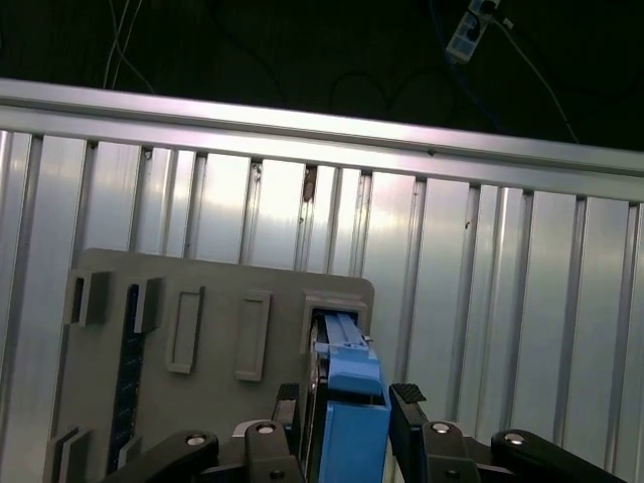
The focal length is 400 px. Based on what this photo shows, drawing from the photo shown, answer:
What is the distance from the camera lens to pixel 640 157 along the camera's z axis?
11.38 inches

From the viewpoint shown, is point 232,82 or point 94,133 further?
point 232,82

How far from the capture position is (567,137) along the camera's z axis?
1.14 m

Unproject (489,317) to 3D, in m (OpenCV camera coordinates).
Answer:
(0.124, 0.052, 0.290)

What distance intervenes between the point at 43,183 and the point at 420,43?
1.10 metres

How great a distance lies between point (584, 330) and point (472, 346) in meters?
0.08

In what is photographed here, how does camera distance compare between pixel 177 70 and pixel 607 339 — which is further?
pixel 177 70

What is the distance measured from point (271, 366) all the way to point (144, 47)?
3.882 ft

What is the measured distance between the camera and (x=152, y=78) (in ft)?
3.73

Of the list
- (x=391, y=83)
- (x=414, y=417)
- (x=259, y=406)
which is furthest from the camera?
(x=391, y=83)

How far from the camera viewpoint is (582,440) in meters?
0.29

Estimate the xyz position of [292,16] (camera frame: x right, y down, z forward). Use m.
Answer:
(-0.078, -0.654, 1.129)

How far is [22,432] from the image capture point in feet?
0.92

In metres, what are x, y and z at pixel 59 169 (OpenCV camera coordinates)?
(-0.188, -0.055, 0.286)

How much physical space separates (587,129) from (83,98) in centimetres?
129.3

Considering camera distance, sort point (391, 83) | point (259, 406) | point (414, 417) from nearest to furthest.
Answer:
point (414, 417) → point (259, 406) → point (391, 83)

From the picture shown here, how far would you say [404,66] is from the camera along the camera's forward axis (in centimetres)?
112.4

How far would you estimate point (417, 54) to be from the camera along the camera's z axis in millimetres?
1123

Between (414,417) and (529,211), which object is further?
(529,211)

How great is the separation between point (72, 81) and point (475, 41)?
115.7cm

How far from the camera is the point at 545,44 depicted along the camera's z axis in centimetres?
113.2

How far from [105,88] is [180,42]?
254mm

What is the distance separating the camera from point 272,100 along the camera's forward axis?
1.13 meters
